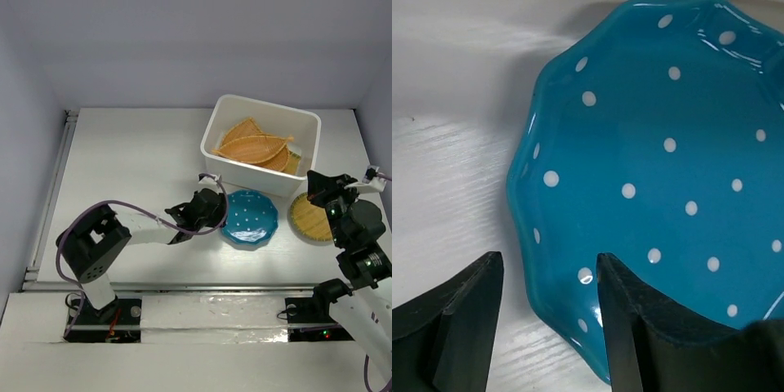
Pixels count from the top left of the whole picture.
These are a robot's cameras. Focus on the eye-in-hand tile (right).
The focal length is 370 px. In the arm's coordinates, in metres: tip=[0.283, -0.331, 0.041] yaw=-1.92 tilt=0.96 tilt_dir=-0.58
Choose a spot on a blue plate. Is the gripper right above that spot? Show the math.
Blue plate: at (688, 171)
Where the gripper would land: (539, 256)
Error right in the picture ≈ 0.083 m
Error up in the picture ≈ 0.042 m
Picture right, in the arm's axes = (cos(yaw), sin(yaw)) = (cos(-1.92), sin(-1.92)) = (-0.342, -0.940)
Picture up, in the arm's axes = (-sin(yaw), cos(yaw)) = (0.940, -0.342)
Move = error right × picture right + error up × picture up = 0.083 × (-0.342, -0.940) + 0.042 × (0.940, -0.342) = (0.011, -0.092) m
Target = tip + move = (0.283, -0.331) + (0.011, -0.092) = (0.294, -0.423) m
Distance to move = √(0.011² + (-0.092)²) = 0.093 m
Lined up (within 0.02 m)? 0.093 ≥ 0.02, so no
